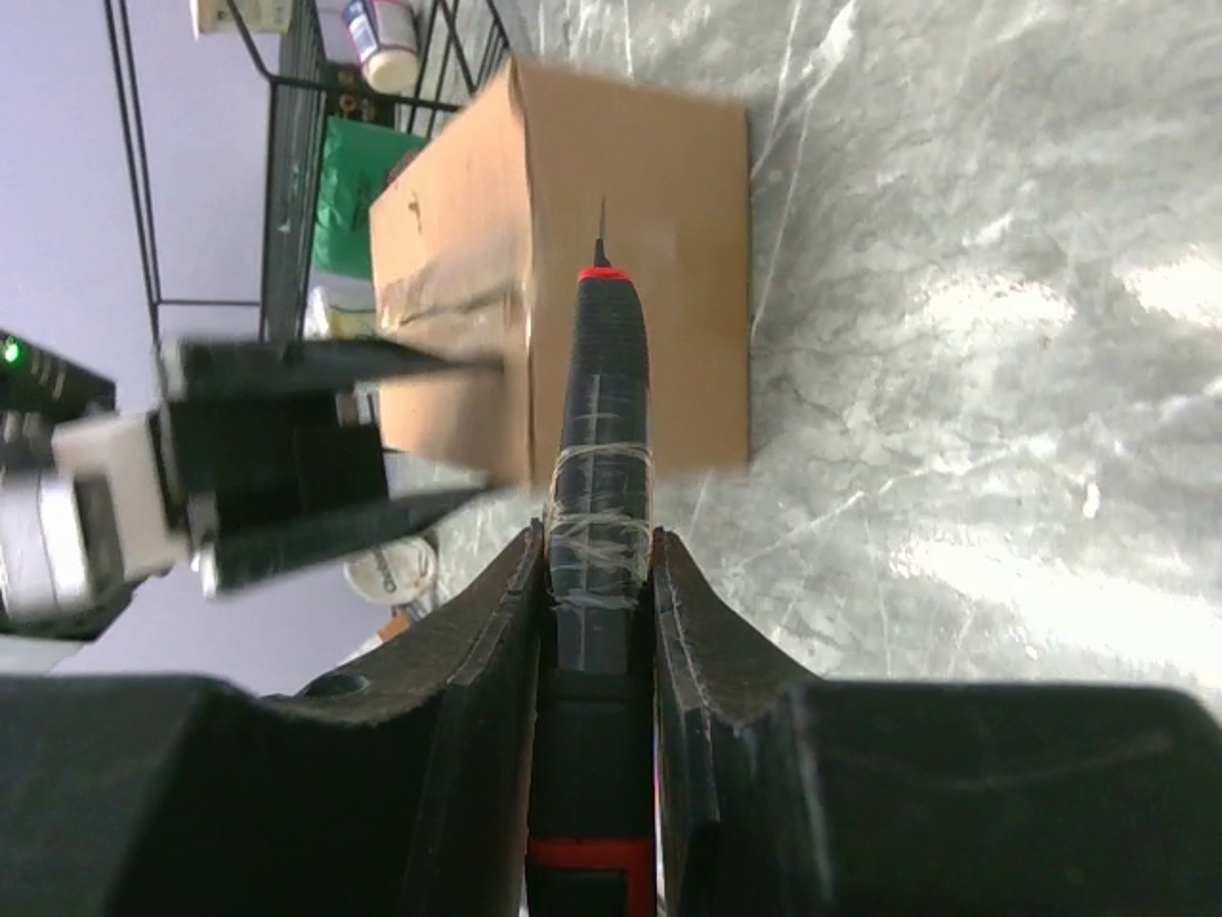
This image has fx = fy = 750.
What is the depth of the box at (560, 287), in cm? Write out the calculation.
Actual span ≈ 13.4 cm
Edges: (560, 69), (560, 428)
Apparent span = 428 − 69 = 359 px
Distance from the camera = focal length × actual span ÷ apparent span = 750 × 13.4 ÷ 359 = 28.0 cm
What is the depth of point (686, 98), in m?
0.302
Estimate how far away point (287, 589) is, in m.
0.941
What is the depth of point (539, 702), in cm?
11.1
